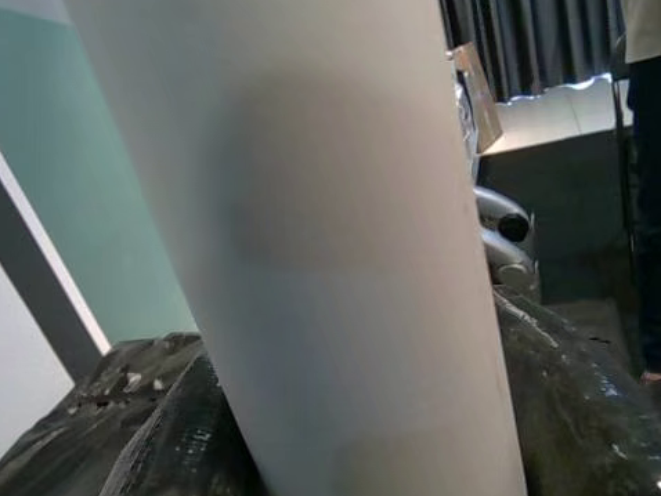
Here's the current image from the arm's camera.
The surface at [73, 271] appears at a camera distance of 82.2 centimeters.
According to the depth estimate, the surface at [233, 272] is 5.7 centimeters from the camera.
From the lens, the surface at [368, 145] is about 5.4 centimeters away.
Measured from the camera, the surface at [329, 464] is 6.0 centimeters away.
